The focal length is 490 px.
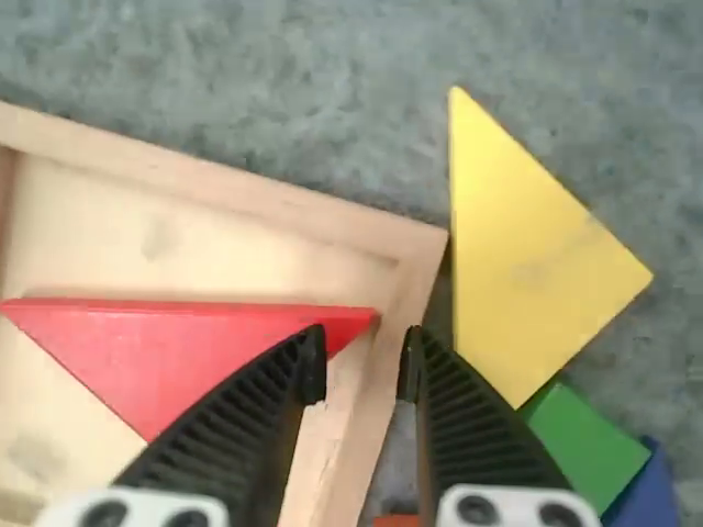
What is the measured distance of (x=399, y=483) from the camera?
0.14 m

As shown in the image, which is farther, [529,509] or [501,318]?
[501,318]

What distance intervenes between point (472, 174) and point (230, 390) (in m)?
0.07

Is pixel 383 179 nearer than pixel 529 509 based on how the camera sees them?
No

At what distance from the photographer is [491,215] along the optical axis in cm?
12.2

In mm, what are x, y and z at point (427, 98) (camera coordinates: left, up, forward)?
(-17, 42, 125)

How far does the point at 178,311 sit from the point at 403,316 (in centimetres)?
5.7

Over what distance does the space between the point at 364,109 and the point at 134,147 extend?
0.06 meters

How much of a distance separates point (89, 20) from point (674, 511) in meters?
0.20

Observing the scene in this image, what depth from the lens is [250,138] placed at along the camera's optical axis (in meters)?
0.13

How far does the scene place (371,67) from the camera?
0.403 feet

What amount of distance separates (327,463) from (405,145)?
91 mm

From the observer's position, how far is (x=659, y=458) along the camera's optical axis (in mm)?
136

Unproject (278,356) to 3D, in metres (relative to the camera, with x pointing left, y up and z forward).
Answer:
(0.019, -0.021, 0.113)

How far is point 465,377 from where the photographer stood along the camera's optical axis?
0.11 meters

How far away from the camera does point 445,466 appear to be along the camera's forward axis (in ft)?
0.28

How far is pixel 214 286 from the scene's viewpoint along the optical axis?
132 millimetres

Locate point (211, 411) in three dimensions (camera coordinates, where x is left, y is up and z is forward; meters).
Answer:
(0.028, -0.028, 0.094)

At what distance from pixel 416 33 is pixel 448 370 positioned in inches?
3.20

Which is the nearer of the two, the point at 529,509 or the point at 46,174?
the point at 529,509

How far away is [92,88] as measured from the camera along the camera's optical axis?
12.5 cm
